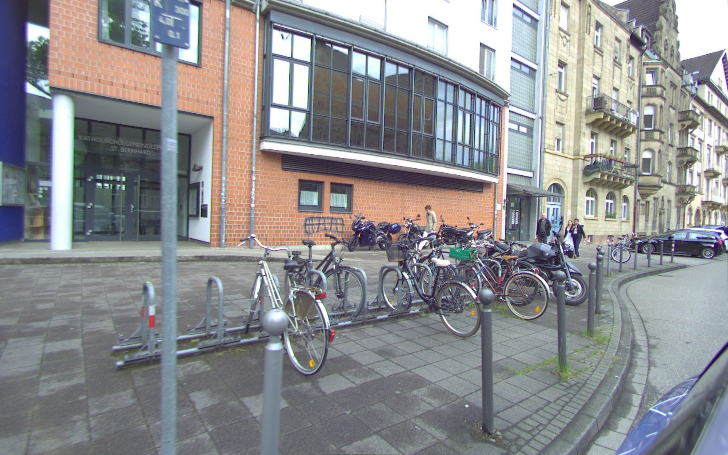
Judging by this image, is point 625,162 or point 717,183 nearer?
point 625,162

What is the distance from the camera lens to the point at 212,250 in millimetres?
10175

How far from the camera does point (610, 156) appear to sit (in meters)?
24.0

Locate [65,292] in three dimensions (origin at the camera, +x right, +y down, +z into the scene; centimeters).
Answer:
(-451, 102, 578)

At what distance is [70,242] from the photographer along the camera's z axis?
1087cm

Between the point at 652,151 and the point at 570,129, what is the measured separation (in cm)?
1330

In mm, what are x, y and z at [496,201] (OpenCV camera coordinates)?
(6940, -1021, 18938)

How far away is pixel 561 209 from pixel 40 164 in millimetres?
25490

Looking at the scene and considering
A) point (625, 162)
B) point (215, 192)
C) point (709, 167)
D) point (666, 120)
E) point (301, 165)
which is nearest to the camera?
point (215, 192)

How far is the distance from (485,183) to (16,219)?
1763 cm

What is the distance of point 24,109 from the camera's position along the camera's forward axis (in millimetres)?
10365

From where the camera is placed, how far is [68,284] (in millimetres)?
6164

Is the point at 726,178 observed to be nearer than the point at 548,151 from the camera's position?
No

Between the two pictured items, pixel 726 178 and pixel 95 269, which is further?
pixel 726 178

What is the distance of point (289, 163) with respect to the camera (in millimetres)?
12257

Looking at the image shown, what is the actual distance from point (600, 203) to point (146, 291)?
2814 cm

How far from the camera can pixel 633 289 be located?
30.6ft

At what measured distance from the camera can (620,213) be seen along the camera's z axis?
27.8 m

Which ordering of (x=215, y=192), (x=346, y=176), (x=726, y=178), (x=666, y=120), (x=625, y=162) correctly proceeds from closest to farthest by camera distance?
(x=215, y=192) < (x=346, y=176) < (x=625, y=162) < (x=666, y=120) < (x=726, y=178)

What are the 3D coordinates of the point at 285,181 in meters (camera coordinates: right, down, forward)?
(-2.38, -1.30, 12.16)

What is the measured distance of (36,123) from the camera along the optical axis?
11.5 meters

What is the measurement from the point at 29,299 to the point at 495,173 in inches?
688

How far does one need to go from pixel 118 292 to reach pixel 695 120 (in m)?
50.1
